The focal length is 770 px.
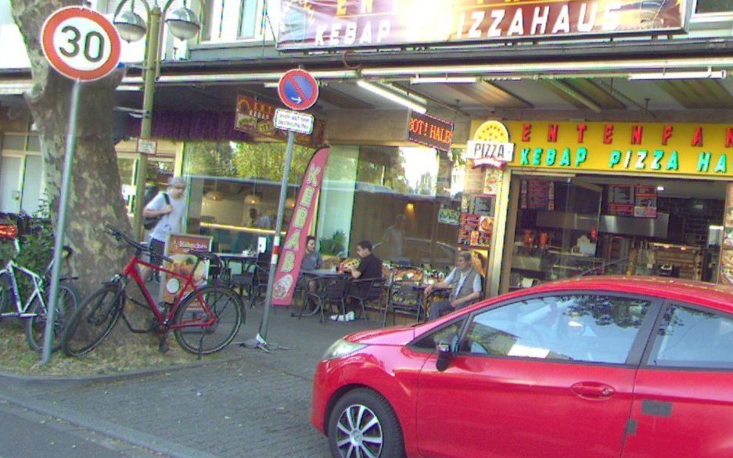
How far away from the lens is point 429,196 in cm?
1243

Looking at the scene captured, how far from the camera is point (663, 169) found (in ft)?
31.2

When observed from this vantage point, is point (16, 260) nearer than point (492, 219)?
Yes

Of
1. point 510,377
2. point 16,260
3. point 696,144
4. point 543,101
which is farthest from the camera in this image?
point 543,101

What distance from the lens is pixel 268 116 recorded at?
41.6 ft

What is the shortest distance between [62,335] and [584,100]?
249 inches

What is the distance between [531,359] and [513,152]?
23.2ft

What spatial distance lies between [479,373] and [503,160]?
706 centimetres

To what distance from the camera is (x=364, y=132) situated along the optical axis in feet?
42.8

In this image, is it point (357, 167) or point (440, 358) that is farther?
point (357, 167)

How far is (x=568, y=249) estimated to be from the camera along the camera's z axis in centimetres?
1667

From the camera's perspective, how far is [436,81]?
9470 mm

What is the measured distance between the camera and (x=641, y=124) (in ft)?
32.1

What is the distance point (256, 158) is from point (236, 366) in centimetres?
1161

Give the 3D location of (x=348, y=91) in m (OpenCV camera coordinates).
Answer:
(-0.22, -1.99, 11.97)

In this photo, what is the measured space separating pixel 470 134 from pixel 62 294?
20.1 feet

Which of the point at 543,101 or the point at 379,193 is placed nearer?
the point at 543,101

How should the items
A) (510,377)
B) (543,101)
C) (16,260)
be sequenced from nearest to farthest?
(510,377) < (16,260) < (543,101)

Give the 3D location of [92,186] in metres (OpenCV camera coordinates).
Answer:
(-2.40, -0.36, 7.66)

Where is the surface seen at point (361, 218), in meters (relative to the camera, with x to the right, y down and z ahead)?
(-0.05, -0.18, 13.75)

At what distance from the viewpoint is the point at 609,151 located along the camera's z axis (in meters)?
10.1

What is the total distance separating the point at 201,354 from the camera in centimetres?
820

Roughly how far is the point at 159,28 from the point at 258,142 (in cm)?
385
